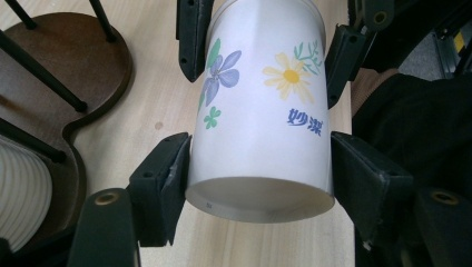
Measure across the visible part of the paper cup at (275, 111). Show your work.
True size ≈ 4.3 cm
Opposite edges: (198, 111), (327, 111)
Size in the image = 327 - 198 = 129 px
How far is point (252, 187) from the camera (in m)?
0.069
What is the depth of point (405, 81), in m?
0.289
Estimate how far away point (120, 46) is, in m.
0.195
